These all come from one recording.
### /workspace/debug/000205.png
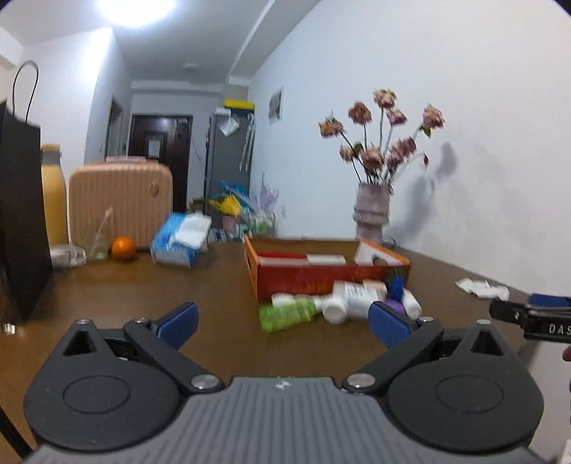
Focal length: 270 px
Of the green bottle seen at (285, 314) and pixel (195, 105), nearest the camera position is the green bottle seen at (285, 314).
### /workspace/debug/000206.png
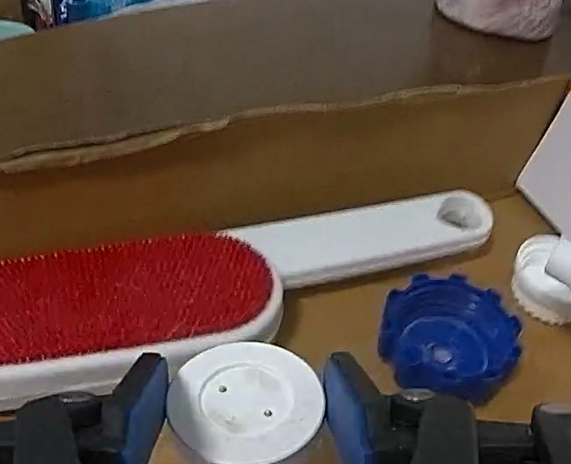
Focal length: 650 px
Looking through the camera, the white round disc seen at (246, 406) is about 14 cm away.
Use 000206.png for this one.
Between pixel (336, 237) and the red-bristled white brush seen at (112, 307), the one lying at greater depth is pixel (336, 237).
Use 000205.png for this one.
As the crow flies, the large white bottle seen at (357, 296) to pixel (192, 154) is 485 cm.
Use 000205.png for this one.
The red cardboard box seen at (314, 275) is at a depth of 46 cm.
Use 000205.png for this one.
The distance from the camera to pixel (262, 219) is 237 cm.
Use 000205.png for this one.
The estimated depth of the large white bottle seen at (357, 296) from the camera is 41 cm.
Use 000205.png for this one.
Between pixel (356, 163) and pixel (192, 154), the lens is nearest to pixel (356, 163).
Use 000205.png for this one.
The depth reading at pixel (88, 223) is 54 cm.
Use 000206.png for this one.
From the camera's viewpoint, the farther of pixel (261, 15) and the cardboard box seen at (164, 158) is pixel (261, 15).
